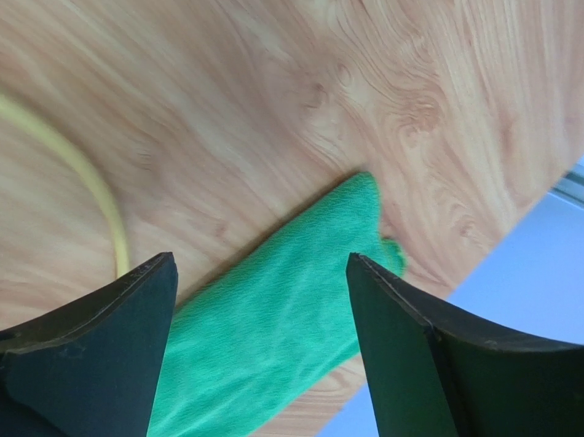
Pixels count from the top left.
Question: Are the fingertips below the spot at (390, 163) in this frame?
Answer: Yes.

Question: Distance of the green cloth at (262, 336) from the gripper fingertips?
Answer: Looks like 0.107 m.

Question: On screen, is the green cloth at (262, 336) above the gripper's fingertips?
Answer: No.

